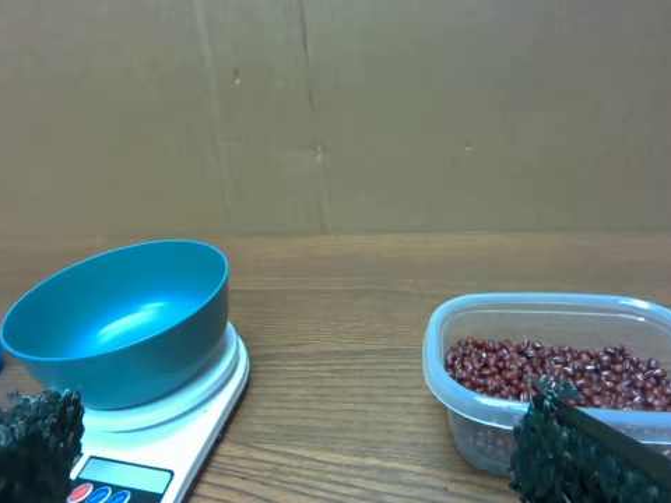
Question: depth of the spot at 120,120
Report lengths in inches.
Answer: Around 25.3 in

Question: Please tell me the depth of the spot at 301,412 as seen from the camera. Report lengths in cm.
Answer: Around 34.6 cm

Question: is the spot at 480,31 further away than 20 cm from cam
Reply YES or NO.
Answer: YES

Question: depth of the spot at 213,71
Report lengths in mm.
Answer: Around 588 mm

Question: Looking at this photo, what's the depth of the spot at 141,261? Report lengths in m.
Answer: Around 0.407 m

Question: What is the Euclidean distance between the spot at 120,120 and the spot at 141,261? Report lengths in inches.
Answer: Around 13.3 in

